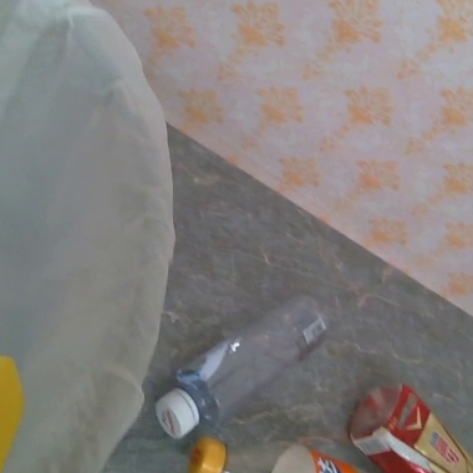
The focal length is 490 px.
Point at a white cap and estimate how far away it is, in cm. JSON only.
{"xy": [176, 408], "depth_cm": 36.3}
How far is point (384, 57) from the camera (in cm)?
47.7
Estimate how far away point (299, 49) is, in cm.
49.2
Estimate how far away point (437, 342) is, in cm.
62.8
